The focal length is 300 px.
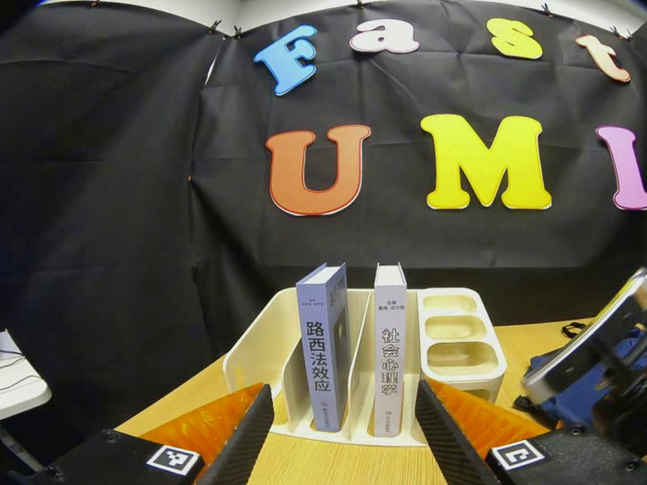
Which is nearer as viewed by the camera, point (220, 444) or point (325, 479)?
point (220, 444)

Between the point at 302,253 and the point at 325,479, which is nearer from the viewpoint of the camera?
the point at 325,479

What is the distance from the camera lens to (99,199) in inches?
23.79

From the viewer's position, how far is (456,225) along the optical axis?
2.253 ft

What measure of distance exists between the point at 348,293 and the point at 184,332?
61.6 cm

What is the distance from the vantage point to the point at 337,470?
23.7 cm

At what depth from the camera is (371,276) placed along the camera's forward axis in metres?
0.732

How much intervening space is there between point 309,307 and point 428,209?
524 mm

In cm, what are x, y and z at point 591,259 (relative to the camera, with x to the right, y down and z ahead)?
(73.2, 3.3, 55.8)

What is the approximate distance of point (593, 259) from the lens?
0.555m

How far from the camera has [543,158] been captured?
0.598m

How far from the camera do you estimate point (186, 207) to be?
0.834 meters

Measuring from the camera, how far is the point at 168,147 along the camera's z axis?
0.772 m

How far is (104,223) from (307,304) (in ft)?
2.177

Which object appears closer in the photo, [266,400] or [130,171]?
[266,400]

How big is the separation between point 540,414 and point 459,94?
863 mm

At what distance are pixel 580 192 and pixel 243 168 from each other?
96.0cm

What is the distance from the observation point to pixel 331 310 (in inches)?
12.39

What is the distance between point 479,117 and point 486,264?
0.454m

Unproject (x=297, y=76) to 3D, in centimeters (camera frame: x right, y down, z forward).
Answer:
(-9.4, -59.8, 79.4)

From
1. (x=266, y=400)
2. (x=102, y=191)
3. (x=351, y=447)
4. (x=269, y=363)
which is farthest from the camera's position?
(x=102, y=191)

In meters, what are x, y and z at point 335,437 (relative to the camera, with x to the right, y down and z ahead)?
(0.010, 0.282, 0.299)

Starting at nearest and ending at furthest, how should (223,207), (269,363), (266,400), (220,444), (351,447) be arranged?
(220,444), (266,400), (351,447), (269,363), (223,207)
